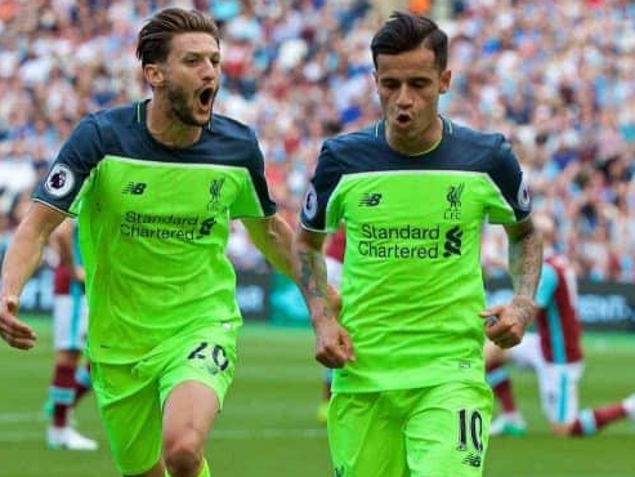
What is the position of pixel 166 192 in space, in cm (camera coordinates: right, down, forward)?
(-67, -20, 1720)

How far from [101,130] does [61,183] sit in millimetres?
471

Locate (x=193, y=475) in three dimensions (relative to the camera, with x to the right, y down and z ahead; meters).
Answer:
(-0.52, 1.00, 16.40)

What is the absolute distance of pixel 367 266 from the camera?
52.5 feet

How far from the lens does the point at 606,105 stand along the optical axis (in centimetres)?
6734

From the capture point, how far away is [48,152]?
68608 mm

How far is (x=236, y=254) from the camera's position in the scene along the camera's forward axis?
218ft

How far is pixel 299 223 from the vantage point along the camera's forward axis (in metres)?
16.6

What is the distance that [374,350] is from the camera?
1584cm

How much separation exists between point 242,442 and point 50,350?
24.7 metres

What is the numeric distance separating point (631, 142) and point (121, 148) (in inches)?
1910

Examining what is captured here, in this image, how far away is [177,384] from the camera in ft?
54.7

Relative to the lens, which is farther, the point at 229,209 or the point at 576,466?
the point at 576,466

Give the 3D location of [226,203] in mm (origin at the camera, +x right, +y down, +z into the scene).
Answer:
(-411, -159, 17499)

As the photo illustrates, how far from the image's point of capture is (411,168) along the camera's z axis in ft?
52.4

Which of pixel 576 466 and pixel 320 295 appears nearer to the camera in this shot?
pixel 320 295

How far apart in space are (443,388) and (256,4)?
61.3 meters

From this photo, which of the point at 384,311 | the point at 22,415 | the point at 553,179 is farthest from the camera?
the point at 553,179

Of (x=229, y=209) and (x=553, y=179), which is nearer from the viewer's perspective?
(x=229, y=209)

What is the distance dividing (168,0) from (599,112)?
41.7 ft

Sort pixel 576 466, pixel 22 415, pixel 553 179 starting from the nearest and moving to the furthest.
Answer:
pixel 576 466, pixel 22 415, pixel 553 179

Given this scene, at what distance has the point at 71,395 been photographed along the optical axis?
3029cm

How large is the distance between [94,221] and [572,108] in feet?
166
